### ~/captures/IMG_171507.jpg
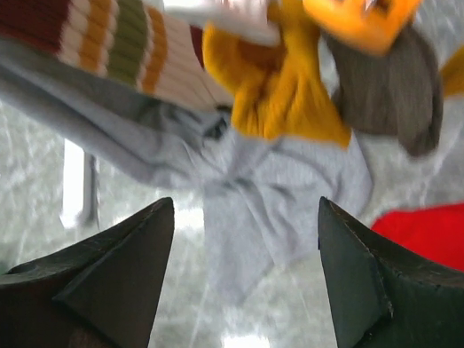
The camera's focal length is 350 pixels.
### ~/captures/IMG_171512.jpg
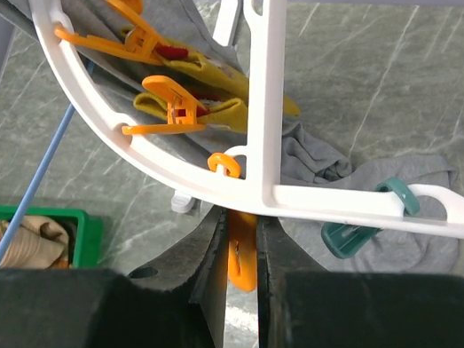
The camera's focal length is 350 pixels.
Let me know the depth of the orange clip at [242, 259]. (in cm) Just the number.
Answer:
14.1
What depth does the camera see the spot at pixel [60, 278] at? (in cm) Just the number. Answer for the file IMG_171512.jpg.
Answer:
3.5
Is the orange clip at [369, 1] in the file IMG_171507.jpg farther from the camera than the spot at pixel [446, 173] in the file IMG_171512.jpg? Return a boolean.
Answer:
False
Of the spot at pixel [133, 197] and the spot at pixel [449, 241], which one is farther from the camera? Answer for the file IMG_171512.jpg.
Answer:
spot at pixel [133, 197]
